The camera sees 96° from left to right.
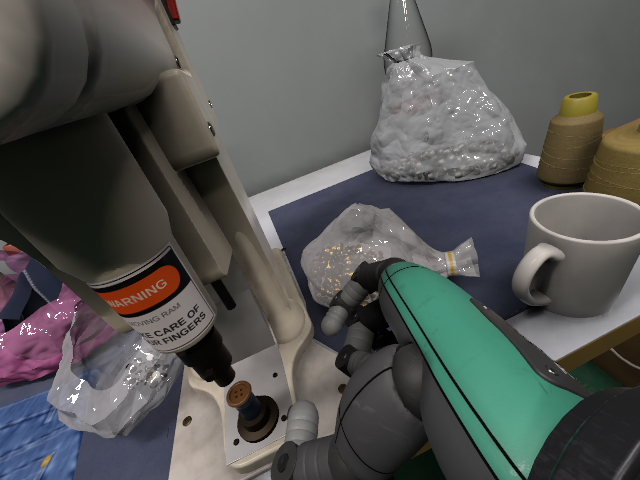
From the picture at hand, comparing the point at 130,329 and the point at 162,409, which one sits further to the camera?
the point at 162,409

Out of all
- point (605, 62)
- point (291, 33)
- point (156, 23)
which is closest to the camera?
point (156, 23)

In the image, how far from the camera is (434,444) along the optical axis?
2.88 inches

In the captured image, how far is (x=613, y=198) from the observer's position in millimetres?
259

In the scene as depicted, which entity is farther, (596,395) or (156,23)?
(156,23)

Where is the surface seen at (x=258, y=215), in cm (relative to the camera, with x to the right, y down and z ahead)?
(-14.8, -5.9, 69.3)

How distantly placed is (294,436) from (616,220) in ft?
1.079

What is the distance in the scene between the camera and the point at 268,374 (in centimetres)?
29.4

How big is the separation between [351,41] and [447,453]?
88.0cm

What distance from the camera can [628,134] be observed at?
1.111 ft

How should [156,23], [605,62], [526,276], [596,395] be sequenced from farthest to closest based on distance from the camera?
1. [605,62]
2. [526,276]
3. [156,23]
4. [596,395]

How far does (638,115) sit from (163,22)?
1.752m

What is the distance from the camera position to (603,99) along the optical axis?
42.82 inches

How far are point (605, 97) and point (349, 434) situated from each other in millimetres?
1573

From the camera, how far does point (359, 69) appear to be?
0.779 m

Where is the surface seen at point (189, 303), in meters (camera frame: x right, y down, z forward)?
(-0.076, 0.037, 0.168)

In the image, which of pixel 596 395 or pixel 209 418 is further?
pixel 209 418

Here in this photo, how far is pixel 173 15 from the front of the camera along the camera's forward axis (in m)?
0.259

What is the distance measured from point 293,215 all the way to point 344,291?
46.2cm

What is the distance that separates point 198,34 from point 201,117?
631mm

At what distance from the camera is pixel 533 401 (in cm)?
6.4

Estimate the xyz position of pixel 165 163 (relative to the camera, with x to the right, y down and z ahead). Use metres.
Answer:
(-0.095, -0.047, 0.178)

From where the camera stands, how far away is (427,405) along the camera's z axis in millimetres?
78
